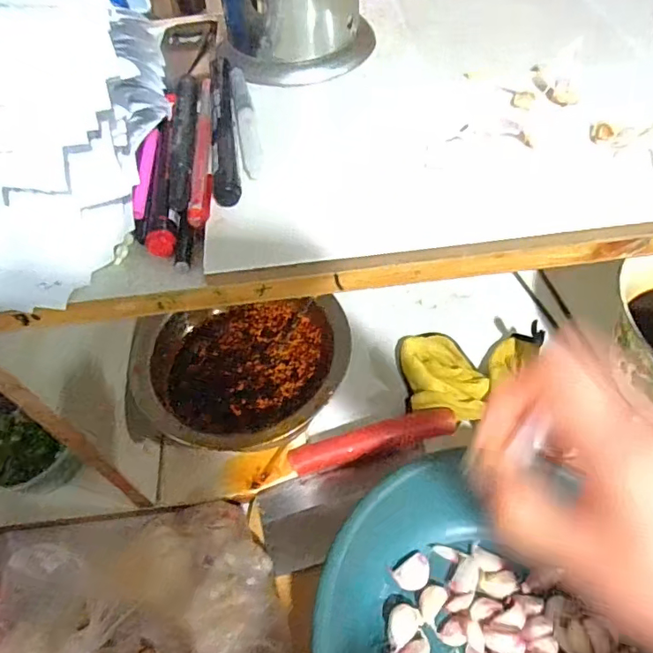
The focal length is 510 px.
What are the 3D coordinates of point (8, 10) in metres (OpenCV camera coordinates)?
(-0.138, -0.137, 0.219)

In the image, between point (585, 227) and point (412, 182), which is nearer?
point (585, 227)

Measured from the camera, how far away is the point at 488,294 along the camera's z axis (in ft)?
2.139

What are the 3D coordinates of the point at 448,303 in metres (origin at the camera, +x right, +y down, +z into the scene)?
(0.158, -0.029, 0.654)

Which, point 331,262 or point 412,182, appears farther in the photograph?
point 412,182

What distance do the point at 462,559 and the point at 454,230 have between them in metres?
0.336

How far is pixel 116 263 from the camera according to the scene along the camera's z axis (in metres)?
0.272

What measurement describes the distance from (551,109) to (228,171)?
0.662ft

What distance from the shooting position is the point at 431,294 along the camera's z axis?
661 millimetres

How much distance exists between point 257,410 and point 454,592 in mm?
246

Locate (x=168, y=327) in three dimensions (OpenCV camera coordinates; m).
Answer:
(-0.169, 0.001, 0.541)

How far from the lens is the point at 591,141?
0.959 ft

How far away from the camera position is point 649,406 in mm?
516

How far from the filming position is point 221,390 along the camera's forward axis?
0.525 metres

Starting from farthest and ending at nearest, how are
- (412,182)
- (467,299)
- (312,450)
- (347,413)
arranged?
1. (467,299)
2. (347,413)
3. (312,450)
4. (412,182)

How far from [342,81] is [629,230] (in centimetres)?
21.5

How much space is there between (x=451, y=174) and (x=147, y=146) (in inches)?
7.24

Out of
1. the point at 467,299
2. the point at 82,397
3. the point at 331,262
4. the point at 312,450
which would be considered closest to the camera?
the point at 331,262

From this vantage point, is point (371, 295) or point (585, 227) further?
point (371, 295)

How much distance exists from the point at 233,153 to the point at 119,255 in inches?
3.42

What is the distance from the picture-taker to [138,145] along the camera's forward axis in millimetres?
307

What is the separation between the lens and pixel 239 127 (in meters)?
0.311

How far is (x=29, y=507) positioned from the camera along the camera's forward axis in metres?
0.502
